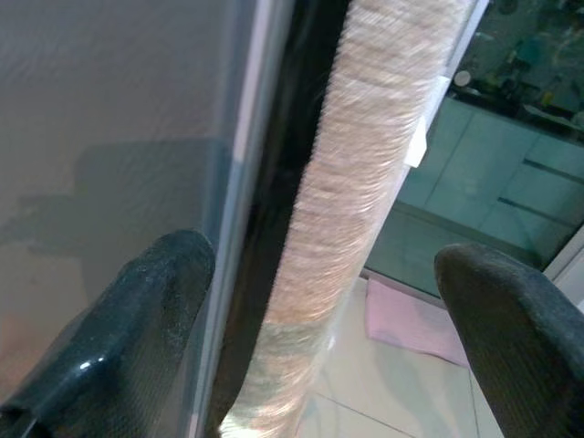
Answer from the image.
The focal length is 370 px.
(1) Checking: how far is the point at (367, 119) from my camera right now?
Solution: 8.3 centimetres
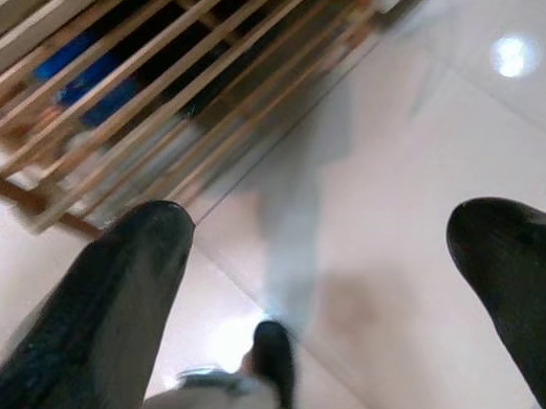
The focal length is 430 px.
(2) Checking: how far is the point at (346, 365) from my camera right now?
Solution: 59.8 centimetres
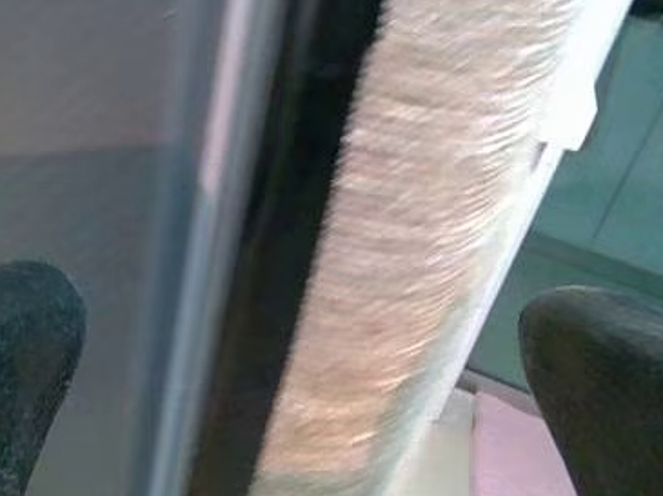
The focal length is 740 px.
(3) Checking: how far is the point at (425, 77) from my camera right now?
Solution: 9.3 centimetres
